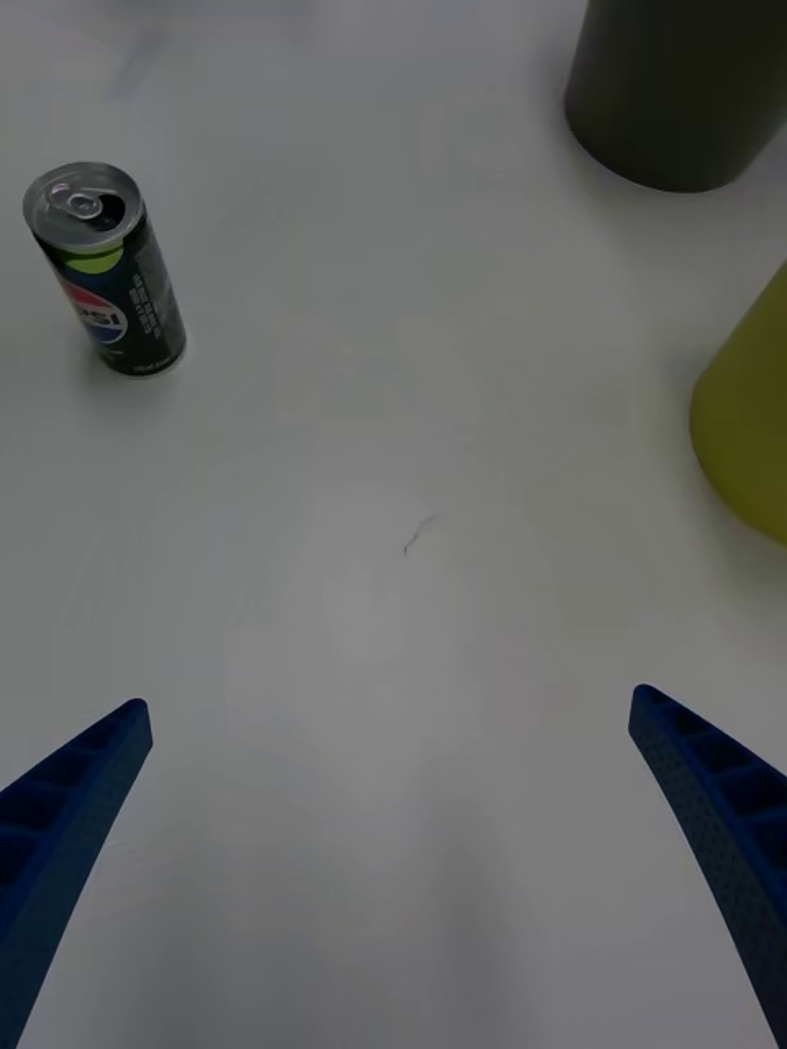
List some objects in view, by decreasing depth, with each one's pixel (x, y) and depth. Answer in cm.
- dark gray cup: [682, 95], 41.3 cm
- yellow cup: [738, 412], 35.4 cm
- black pepsi can: [90, 220], 28.5 cm

